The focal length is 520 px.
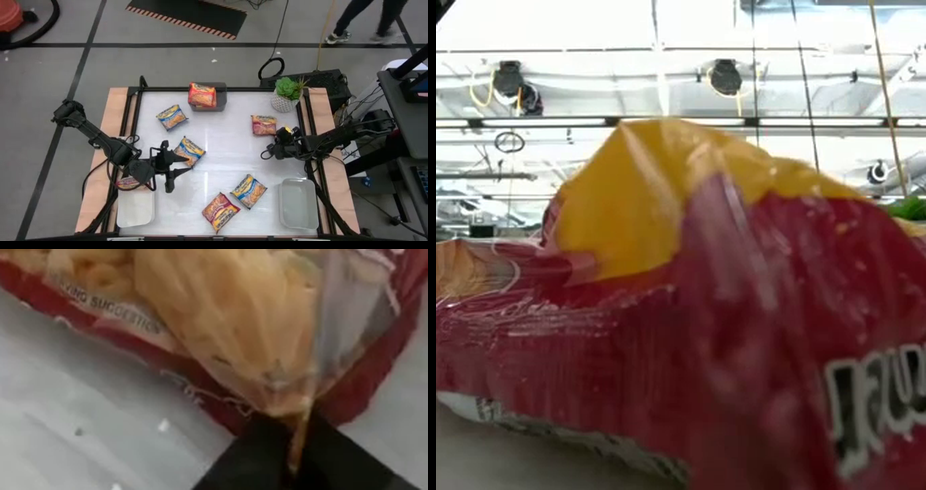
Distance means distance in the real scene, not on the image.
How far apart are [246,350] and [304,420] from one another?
0.053 ft

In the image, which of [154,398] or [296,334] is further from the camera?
[154,398]

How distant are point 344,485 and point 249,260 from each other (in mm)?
45

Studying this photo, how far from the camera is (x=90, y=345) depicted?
0.405 ft

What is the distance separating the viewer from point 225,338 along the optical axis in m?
0.09

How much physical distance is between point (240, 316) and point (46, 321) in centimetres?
5.5

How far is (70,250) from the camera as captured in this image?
0.331 ft

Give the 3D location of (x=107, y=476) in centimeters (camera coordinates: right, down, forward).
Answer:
(-2.2, 2.2, 11.0)

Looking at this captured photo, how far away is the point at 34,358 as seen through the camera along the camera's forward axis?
12.1cm

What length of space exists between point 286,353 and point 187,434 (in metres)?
0.04

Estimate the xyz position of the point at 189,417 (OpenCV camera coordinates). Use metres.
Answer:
(-0.006, 0.011, 0.117)

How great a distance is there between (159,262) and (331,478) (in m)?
0.05

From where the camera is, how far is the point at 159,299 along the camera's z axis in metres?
0.10

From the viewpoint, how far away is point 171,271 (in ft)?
0.32

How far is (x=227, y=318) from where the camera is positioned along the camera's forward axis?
9.4cm

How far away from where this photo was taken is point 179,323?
9.8 centimetres

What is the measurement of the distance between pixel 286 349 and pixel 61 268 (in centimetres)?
4.7

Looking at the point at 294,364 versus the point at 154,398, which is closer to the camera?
the point at 294,364

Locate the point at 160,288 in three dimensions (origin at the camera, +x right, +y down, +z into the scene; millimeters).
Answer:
(-10, -16, 98)

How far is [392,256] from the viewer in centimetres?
10.3
